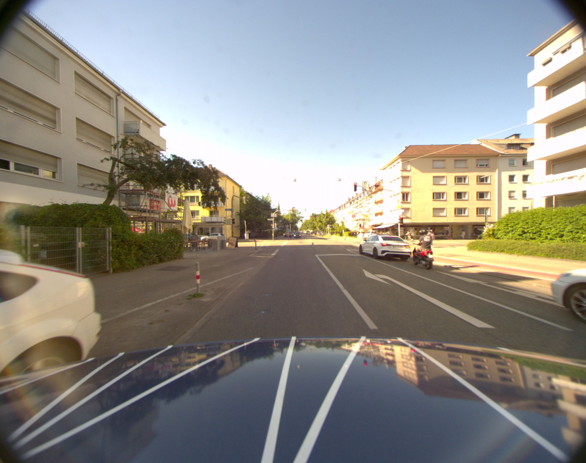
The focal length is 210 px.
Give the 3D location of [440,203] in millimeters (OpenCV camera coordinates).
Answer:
(25323, -5152, 35507)

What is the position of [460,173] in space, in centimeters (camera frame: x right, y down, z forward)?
(2855, -1043, 3533)

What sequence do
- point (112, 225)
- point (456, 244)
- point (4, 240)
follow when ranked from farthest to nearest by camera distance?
point (456, 244)
point (112, 225)
point (4, 240)

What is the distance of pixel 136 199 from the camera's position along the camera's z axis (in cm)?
1595

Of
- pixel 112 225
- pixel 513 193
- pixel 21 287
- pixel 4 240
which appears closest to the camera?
pixel 21 287

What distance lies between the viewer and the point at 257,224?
141 feet

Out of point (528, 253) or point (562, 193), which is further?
point (562, 193)

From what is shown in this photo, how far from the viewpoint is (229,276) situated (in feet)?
25.4

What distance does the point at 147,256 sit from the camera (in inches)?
338

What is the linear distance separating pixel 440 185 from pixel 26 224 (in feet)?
149

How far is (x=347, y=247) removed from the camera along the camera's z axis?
19.6m

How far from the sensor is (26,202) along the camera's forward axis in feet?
33.5

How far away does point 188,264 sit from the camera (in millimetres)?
9926

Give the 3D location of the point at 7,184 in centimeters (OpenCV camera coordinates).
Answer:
(-1333, -228, 957)

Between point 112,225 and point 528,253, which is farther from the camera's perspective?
point 528,253

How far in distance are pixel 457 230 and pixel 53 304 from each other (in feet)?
154

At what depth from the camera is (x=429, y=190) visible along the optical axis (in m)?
35.5

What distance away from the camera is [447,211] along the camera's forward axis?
35518mm

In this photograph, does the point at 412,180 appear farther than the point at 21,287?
Yes

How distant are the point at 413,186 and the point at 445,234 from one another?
985 cm

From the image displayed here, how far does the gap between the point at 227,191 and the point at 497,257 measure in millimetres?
38065

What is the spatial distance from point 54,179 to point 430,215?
4433cm

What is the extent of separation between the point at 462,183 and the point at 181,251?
4368 cm
